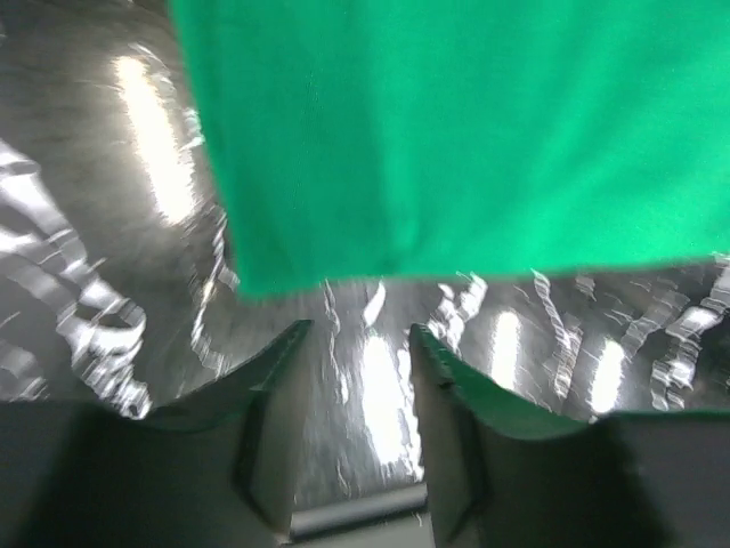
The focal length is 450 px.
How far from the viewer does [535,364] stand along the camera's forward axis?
0.230 m

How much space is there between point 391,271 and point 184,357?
94mm

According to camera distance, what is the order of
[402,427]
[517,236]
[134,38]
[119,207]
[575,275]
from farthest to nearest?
1. [402,427]
2. [575,275]
3. [517,236]
4. [119,207]
5. [134,38]

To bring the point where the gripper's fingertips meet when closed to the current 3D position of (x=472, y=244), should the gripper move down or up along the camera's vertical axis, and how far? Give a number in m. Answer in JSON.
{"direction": "up", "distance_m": 0.033}

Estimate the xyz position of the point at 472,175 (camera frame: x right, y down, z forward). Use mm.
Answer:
(38, -37, 161)

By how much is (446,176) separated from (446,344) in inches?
3.36

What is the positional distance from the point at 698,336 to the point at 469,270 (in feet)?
0.522

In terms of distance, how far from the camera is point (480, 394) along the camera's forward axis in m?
0.087

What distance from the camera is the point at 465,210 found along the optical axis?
16.8 cm

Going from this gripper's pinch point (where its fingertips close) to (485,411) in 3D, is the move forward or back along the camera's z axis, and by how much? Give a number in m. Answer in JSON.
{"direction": "back", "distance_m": 0.073}

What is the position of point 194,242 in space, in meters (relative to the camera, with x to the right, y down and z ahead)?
(-0.063, -0.013, 0.162)

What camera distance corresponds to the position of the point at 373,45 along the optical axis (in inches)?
5.22

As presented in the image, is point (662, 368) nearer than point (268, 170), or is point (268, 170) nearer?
point (268, 170)

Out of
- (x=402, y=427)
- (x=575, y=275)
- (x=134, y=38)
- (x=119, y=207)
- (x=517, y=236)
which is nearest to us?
(x=134, y=38)

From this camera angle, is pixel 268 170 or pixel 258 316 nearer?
pixel 268 170

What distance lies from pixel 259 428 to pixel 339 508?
21.8cm

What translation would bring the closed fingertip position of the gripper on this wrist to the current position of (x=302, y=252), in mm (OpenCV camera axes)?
(-21, -29, 13)

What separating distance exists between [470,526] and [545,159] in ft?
0.435

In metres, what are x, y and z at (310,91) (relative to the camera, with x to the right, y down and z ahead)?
(-0.017, -0.057, 0.136)

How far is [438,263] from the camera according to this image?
179 mm

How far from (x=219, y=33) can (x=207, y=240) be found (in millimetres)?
69

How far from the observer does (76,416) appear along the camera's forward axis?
0.033 m

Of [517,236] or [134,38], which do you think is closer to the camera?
[134,38]

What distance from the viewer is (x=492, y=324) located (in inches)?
8.29

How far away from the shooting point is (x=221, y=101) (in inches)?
5.26

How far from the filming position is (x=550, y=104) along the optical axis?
15.2 centimetres

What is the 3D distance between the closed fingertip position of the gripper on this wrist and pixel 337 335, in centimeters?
4.8
